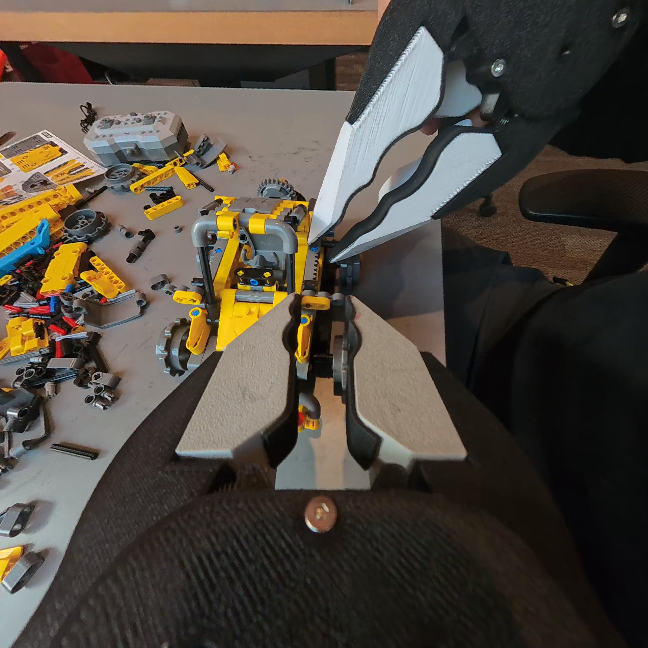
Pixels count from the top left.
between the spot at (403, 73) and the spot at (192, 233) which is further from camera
spot at (192, 233)
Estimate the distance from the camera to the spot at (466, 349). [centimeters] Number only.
28.5
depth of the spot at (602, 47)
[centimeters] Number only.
10.7
